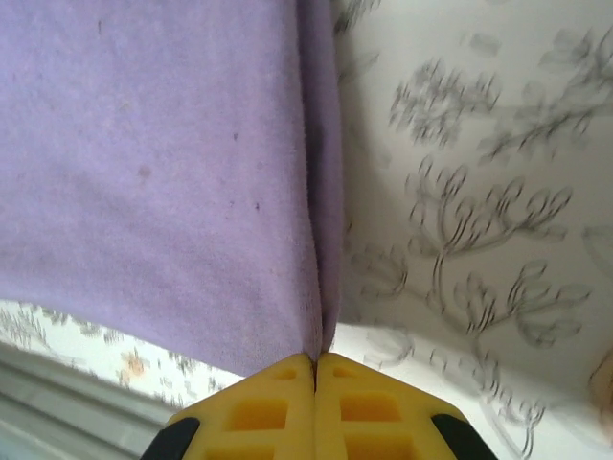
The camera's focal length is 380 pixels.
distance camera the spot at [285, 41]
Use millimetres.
Depth: 91mm.
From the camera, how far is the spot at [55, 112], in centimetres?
About 13.5cm.
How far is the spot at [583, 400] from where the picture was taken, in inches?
Maybe 3.5in.
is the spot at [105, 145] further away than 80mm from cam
yes
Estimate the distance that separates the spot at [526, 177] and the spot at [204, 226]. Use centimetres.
Just about 9.1cm.
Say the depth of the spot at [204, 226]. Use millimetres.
The spot at [204, 226] sits about 121mm away.
